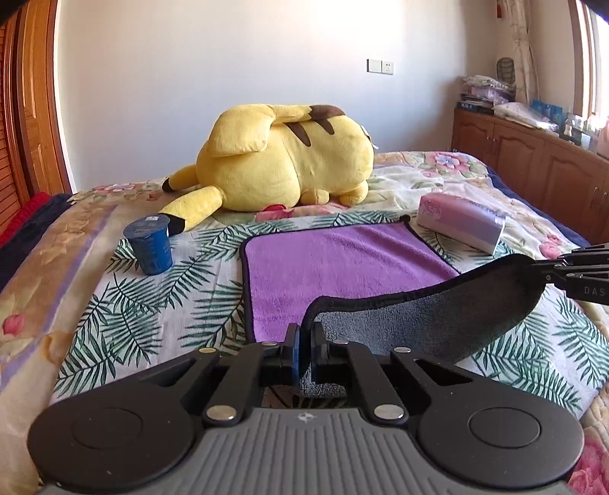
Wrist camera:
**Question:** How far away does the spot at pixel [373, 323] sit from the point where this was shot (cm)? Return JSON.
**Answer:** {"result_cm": 16.6}

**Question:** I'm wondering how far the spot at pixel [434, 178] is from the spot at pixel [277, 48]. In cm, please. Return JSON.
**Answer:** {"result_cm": 108.3}

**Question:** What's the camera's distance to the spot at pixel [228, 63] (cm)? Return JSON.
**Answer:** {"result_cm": 114.6}

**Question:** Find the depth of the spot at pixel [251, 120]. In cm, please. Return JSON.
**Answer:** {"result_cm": 47.4}

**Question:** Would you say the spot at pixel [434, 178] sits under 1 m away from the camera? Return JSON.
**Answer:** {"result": true}

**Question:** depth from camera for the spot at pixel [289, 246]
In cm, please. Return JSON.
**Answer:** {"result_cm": 39.9}

